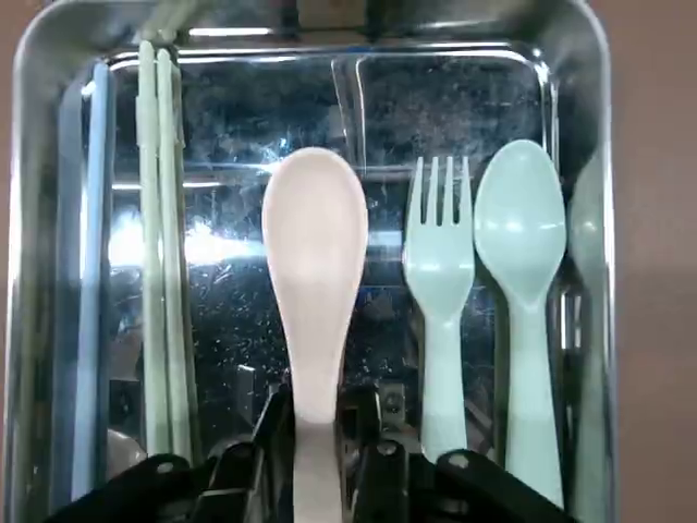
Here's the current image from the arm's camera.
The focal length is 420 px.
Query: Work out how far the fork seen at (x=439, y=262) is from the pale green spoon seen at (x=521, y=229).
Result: About 30 mm apart.
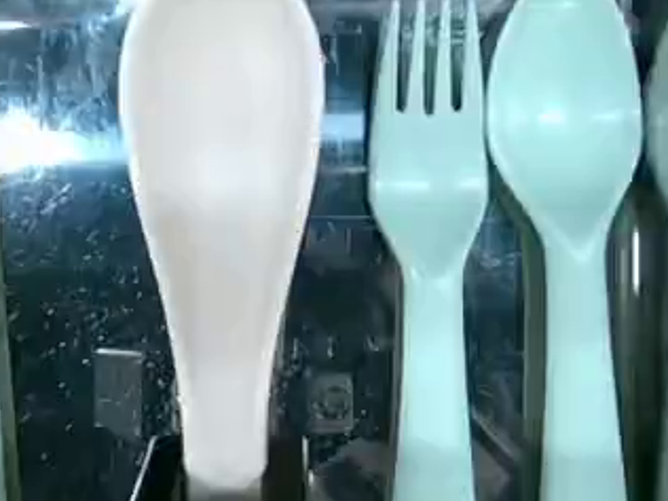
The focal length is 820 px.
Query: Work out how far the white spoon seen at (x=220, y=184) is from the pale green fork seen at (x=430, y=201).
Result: About 55 mm apart.
